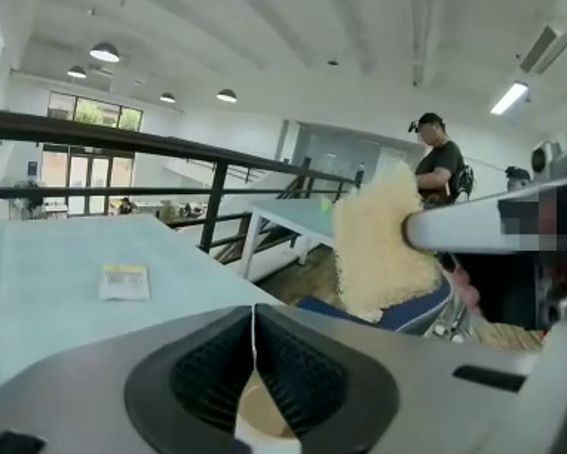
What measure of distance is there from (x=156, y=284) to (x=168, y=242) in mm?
184

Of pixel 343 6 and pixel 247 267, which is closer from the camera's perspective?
pixel 247 267

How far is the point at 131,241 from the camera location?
0.48 m

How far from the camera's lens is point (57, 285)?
260 millimetres

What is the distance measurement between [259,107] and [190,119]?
2447mm

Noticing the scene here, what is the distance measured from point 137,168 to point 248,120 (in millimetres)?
3779

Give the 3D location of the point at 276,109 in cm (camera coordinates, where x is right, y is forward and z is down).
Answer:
(-11.7, 534.6, -306.7)

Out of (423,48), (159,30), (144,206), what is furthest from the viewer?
(144,206)

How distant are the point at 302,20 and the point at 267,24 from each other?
26.09 inches

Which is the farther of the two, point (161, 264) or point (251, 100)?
point (251, 100)

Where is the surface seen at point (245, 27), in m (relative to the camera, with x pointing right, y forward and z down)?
(-0.640, 3.384, -3.954)

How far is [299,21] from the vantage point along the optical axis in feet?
10.11

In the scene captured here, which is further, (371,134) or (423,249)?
(371,134)

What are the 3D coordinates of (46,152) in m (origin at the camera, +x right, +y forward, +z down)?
(-6.110, 3.707, -1.795)

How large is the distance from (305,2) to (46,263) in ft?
14.23

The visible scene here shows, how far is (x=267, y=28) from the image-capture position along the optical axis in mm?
3404

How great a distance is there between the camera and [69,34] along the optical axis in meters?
2.54

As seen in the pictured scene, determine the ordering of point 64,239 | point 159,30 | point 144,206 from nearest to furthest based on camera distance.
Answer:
point 64,239 < point 159,30 < point 144,206

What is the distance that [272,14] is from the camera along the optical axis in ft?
9.72

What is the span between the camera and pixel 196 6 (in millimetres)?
2683

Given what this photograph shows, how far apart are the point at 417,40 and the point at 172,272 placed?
4.20m

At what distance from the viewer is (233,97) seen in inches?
184.50

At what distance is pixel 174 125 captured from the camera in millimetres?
6274
